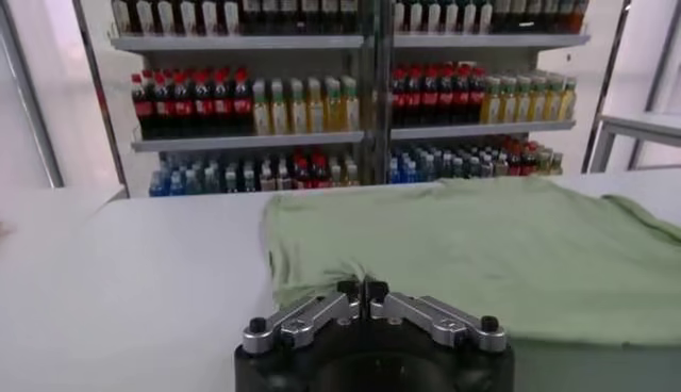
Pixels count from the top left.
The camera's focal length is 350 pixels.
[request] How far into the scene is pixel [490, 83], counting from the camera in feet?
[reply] 4.9
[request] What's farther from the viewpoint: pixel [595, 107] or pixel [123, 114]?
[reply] pixel [595, 107]
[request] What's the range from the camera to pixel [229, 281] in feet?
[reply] 1.3
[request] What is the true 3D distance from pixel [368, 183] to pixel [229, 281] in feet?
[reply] 3.7
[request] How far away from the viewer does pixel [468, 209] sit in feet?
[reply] 1.9
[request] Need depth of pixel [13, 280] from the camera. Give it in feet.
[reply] 1.3
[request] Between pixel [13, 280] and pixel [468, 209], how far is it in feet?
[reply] 2.1
